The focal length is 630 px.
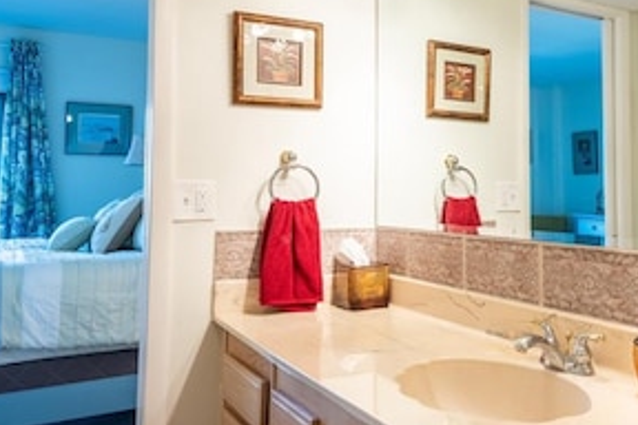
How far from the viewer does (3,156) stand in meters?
5.05

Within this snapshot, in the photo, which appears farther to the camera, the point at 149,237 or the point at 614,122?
the point at 149,237

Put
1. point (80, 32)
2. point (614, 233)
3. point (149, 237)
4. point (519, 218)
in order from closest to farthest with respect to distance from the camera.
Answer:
1. point (614, 233)
2. point (519, 218)
3. point (149, 237)
4. point (80, 32)

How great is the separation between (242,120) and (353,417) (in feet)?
3.91

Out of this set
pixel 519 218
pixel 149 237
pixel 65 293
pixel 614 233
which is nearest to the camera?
pixel 614 233

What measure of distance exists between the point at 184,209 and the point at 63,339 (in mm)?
1404

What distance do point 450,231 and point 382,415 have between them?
0.94m

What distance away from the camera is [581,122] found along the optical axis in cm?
151

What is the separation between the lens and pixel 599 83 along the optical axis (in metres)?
1.43

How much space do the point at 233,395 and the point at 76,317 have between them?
1.49 metres

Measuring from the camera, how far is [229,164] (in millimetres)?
2124

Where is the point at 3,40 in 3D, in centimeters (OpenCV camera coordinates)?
(-214, -124, 499)

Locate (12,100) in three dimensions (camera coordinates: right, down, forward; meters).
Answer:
(-2.07, -0.82, 4.98)

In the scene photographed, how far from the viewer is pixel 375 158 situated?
2.30 metres

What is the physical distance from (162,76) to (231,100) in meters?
0.21

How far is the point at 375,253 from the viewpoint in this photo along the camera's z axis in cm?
229

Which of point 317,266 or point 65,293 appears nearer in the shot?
point 317,266

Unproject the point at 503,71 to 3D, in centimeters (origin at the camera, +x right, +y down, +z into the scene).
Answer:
(57, -43, 182)

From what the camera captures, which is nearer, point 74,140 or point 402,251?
point 402,251

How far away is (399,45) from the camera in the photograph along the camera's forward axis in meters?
2.20

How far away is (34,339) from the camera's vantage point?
314 centimetres

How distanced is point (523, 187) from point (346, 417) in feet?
2.82

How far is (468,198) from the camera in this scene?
1922mm
